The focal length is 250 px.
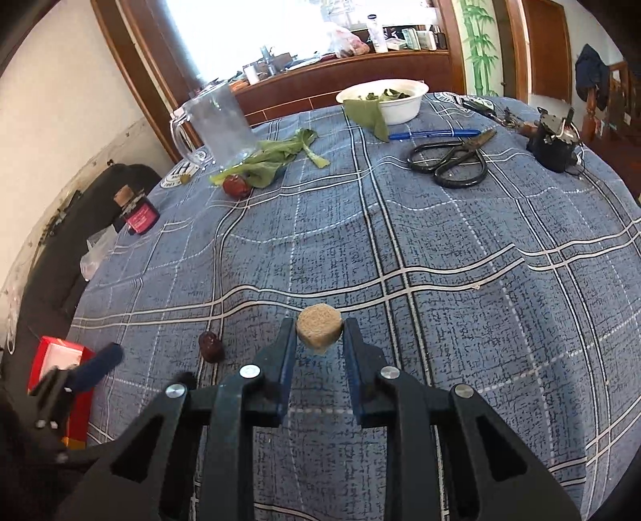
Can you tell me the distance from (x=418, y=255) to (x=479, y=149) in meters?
0.196

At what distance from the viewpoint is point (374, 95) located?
1.139 ft

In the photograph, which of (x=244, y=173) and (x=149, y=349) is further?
(x=244, y=173)

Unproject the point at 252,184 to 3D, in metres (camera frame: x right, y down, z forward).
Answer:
(-0.084, -0.104, 0.300)

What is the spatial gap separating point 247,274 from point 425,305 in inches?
5.12

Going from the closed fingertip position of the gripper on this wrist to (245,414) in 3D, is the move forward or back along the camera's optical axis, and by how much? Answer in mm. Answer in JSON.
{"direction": "back", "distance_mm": 69}

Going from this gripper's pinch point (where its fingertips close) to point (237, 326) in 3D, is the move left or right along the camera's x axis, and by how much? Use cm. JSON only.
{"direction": "left", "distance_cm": 6.0}

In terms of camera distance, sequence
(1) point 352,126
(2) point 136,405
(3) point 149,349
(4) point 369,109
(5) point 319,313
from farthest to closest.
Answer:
1. (1) point 352,126
2. (4) point 369,109
3. (3) point 149,349
4. (2) point 136,405
5. (5) point 319,313

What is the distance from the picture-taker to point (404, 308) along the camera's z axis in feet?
0.478

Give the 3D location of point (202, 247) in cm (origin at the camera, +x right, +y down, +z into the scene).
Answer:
(-12.7, -1.9, 25.2)

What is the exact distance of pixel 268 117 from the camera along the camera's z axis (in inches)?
31.73

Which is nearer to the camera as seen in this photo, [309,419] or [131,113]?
[309,419]

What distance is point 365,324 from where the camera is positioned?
0.150 meters

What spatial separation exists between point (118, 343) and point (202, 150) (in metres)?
0.466

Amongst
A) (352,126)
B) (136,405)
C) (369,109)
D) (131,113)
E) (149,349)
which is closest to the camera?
(136,405)

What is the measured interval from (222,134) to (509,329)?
1.328 ft

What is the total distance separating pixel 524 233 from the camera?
0.485 feet

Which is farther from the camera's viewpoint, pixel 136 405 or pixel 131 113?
pixel 131 113

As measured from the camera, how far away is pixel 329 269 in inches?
7.35

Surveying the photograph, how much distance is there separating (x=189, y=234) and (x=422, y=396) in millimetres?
309

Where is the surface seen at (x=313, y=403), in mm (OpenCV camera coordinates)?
(-2, 78, 125)

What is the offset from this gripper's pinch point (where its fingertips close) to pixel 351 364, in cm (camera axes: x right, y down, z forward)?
(1.2, 0.0, -4.4)

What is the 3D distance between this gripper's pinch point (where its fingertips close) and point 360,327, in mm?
34

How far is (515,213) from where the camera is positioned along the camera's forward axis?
0.529ft

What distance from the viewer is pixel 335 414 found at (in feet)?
0.382

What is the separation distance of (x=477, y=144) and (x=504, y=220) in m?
0.141

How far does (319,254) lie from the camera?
7.81 inches
